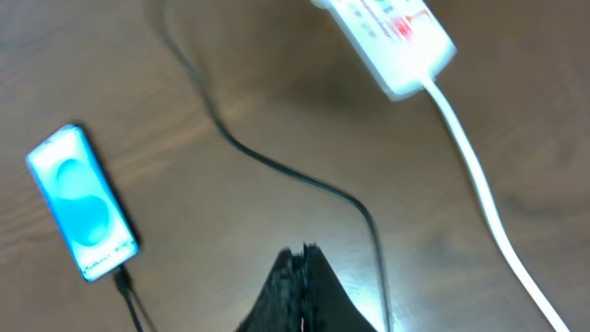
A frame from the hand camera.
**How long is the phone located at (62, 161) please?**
16.5cm

